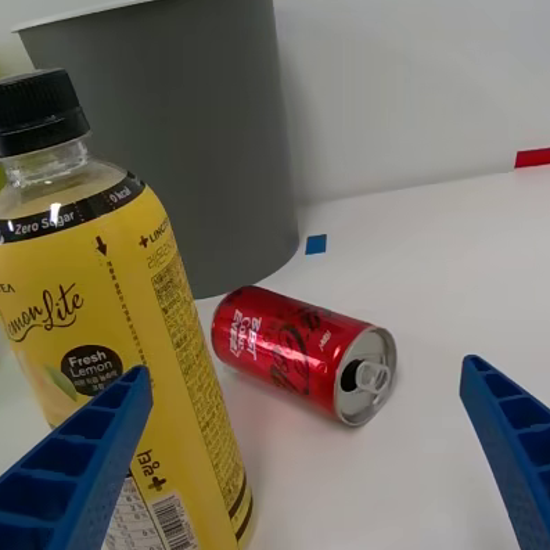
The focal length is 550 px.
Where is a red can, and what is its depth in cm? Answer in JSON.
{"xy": [347, 370], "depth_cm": 27.7}
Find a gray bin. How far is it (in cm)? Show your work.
Pixel: (198, 99)
Endpoints: (142, 1), (197, 296)
Apparent size = √((197 - 142)² + (296 - 1)²) = 300 px
True size ≈ 22.7 cm
Depth = focal length · true size / apparent size = 550 · 22.7 / 300 = 41.6 cm
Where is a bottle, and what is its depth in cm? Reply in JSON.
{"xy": [81, 275], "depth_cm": 16.1}
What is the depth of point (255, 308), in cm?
32.2
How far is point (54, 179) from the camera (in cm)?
16.5
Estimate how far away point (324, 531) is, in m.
0.23
